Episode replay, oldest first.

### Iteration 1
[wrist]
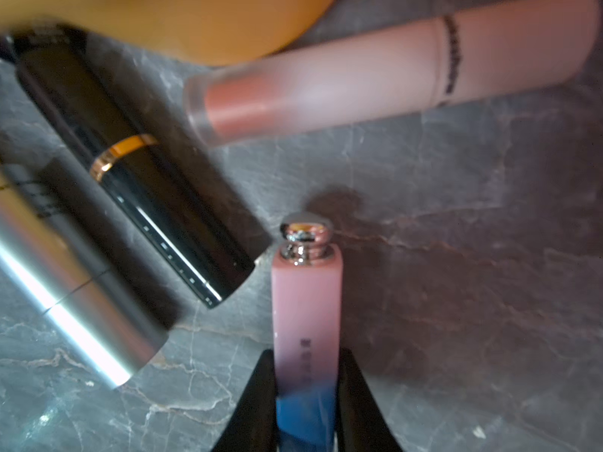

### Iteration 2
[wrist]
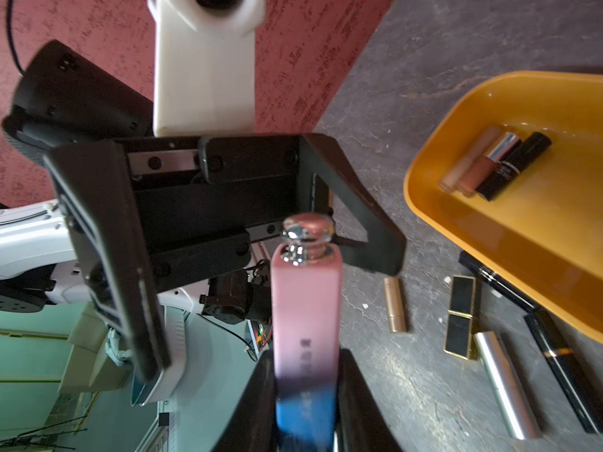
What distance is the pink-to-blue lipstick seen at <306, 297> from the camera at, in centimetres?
7.2 cm
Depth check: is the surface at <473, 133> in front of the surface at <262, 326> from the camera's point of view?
yes
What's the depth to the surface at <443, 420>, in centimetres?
25.9 cm
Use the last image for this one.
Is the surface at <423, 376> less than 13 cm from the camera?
no
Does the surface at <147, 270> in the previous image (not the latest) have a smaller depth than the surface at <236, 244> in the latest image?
yes
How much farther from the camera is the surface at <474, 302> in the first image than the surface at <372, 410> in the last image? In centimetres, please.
2.1 cm
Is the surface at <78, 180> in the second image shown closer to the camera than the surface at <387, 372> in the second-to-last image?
yes
